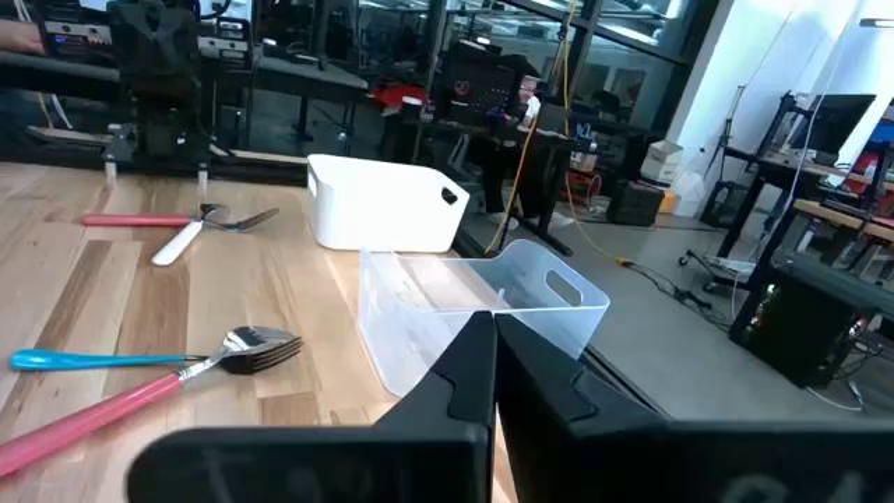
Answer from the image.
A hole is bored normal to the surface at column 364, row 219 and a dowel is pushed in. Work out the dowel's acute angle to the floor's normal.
~85 degrees.
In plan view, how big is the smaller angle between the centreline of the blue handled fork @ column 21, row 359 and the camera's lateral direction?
~19 degrees.
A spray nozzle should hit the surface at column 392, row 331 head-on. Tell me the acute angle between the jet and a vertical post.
~87 degrees.
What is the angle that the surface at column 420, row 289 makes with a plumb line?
~89 degrees.
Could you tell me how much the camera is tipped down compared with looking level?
~23 degrees.
